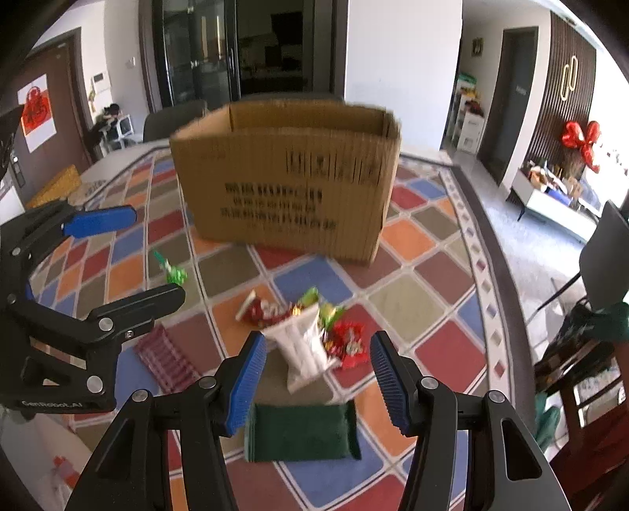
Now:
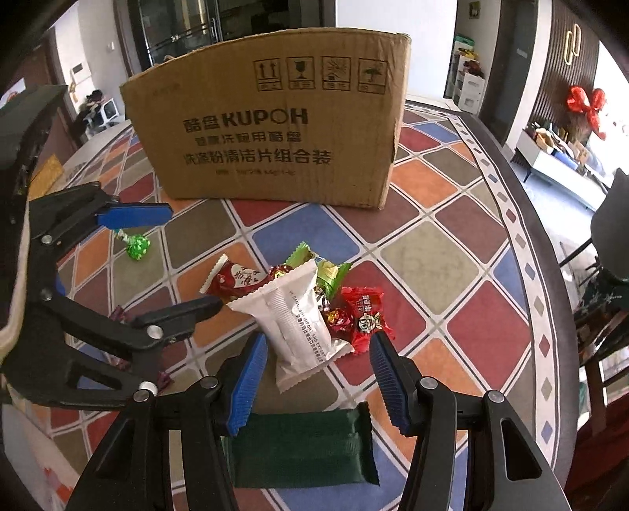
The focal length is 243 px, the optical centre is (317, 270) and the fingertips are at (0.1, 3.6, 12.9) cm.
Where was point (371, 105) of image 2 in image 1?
[367, 193]
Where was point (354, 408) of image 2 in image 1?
[344, 404]
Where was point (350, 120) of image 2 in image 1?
[352, 202]
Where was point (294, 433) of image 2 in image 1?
[300, 420]
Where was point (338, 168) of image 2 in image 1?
[340, 234]
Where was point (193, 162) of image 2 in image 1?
[228, 214]
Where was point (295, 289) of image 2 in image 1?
[308, 322]
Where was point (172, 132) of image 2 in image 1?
[214, 189]
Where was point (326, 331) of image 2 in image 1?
[324, 352]
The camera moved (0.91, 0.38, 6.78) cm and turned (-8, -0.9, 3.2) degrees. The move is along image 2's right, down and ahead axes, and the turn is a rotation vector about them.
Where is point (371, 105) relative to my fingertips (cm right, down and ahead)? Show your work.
Same point in image 1: (367, 193)
Lens distortion: too large to triangulate
Depth by eye: about 12.2 cm
Right of the camera: about 3.3 cm
Down from the camera: about -10.3 cm
From the fingertips = (right, down, depth) - fingertips = (3.3, -10.3, 12.2) - (0.1, 3.6, 12.9) = (3.2, -13.9, -0.7) cm
Between the fingers? no
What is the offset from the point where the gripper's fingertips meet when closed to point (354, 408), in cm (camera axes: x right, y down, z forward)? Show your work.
Same point in image 1: (344, 404)
Lens distortion: significant, but it mostly cancels in the depth
Without the rotation = (344, 404) rotated by (8, 0.9, -3.2) degrees = (352, 361)
Parallax in y = 361 - 408 = -47 px
Pixels from centre = 361 - 270 = 91 px
Depth = (focal length * move down - pixels from centre * move ahead) / parallax = (243 * 0.38 - 91 * 6.78) / (-47) = (92.34 - 616.98) / (-47) = -524.64 / (-47) = 11.2 cm
Right of the camera: about 1.9 cm
Down from the camera: about 7.3 cm
From the fingertips = (right, down, depth) - fingertips = (1.9, 7.3, 11.2) - (0.1, 3.6, 12.9) = (1.8, 3.7, -1.7) cm
Between the fingers? no
